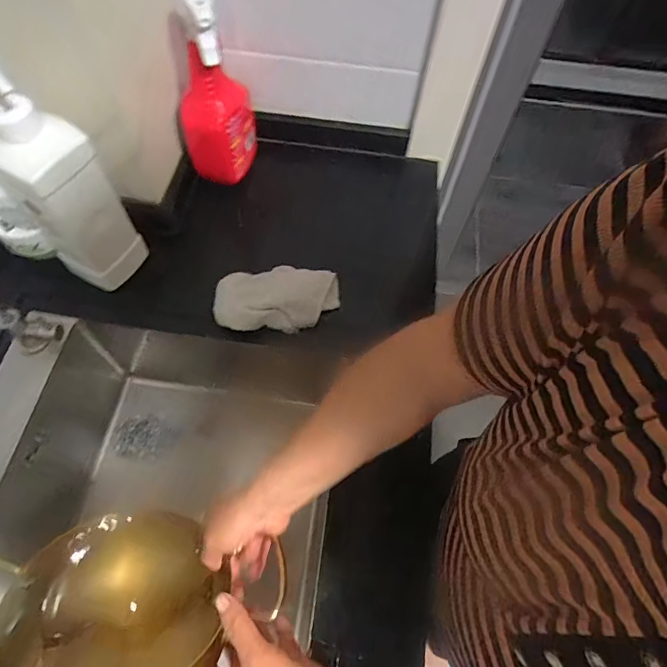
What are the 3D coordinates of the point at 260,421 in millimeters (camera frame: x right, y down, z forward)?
(-116, 139, 712)

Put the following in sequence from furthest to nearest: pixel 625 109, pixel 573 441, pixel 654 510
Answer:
pixel 625 109, pixel 573 441, pixel 654 510

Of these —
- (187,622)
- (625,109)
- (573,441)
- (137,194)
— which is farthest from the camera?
(625,109)

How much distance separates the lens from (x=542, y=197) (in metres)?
1.685

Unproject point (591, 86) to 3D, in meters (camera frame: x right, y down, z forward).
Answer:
(0.896, -0.858, 1.550)

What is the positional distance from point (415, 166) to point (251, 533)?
0.578 m

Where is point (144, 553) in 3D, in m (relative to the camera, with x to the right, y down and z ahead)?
(-0.192, 0.224, 0.459)

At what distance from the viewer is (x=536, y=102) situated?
153.3 cm

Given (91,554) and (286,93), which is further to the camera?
(286,93)

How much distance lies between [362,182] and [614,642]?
667mm

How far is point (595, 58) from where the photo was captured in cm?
152.6

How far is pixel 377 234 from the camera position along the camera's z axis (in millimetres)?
769

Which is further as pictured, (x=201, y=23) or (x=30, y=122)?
(x=201, y=23)

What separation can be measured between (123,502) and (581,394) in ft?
2.108

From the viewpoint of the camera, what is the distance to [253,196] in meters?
0.751

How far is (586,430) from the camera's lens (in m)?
0.214

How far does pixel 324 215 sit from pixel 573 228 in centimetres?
57.9

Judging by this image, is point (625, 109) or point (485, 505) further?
point (625, 109)

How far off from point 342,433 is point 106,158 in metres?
0.448

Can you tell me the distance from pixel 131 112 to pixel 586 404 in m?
0.531

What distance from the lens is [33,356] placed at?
0.533m

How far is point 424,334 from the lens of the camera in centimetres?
38.0

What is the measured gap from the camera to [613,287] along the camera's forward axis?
7.82 inches
